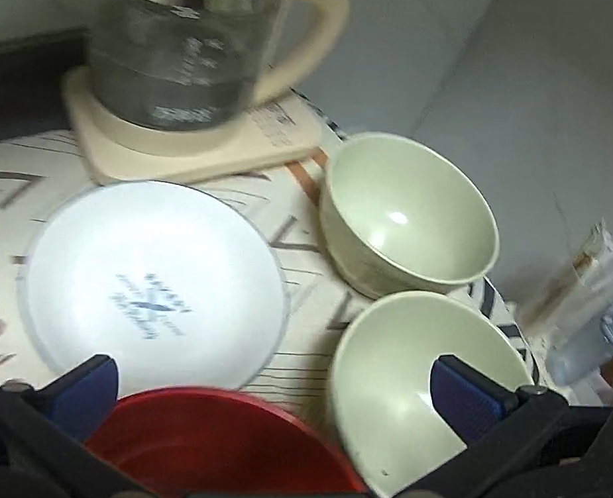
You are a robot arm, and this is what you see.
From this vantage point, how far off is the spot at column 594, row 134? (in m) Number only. 0.796
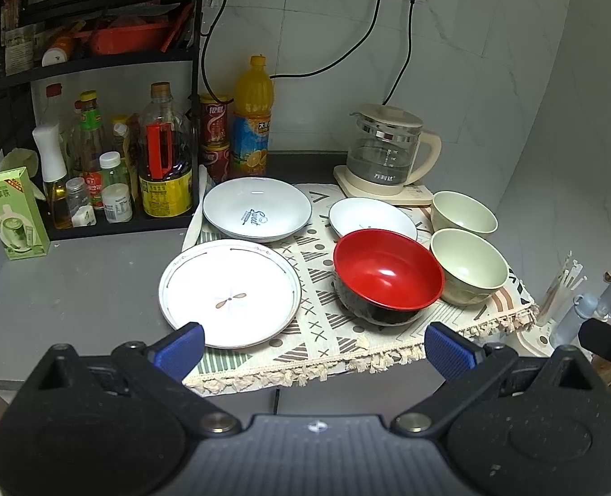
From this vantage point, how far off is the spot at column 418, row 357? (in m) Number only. 0.476
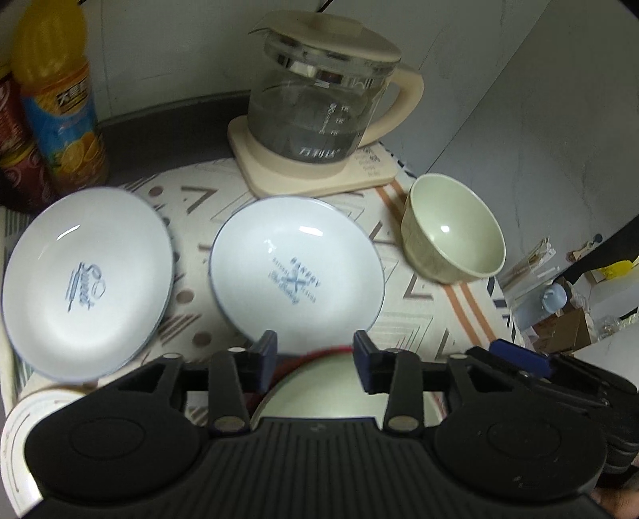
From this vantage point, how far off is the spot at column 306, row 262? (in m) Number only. 0.325
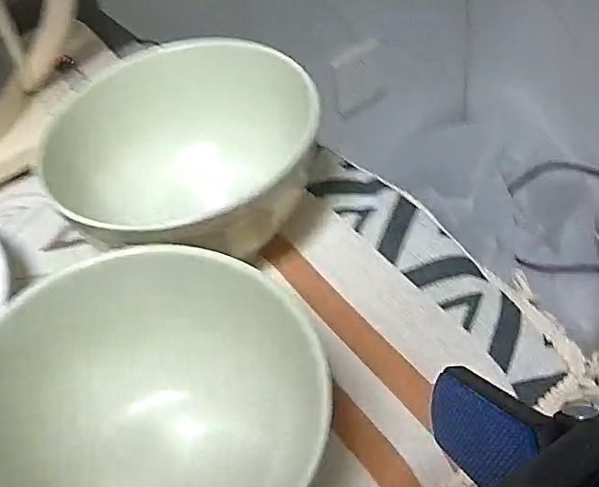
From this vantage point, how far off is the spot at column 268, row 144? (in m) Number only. 0.386
